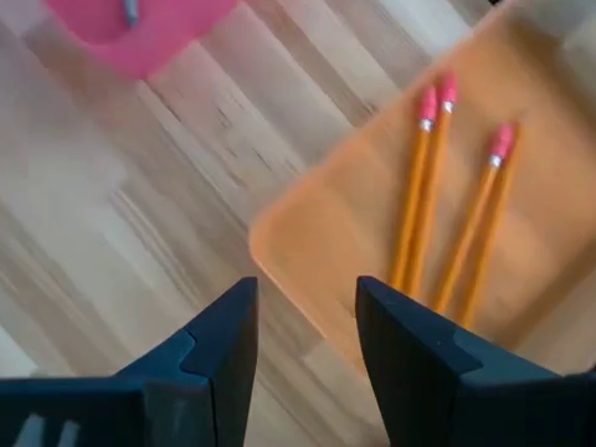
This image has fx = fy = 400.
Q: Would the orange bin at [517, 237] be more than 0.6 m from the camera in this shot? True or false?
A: False.
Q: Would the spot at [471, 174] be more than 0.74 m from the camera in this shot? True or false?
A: False.
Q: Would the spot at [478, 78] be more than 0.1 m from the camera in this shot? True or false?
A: True.
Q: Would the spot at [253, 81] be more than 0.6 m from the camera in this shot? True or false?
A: False.
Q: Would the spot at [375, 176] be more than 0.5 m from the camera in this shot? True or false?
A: False.
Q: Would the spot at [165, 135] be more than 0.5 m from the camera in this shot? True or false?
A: False.
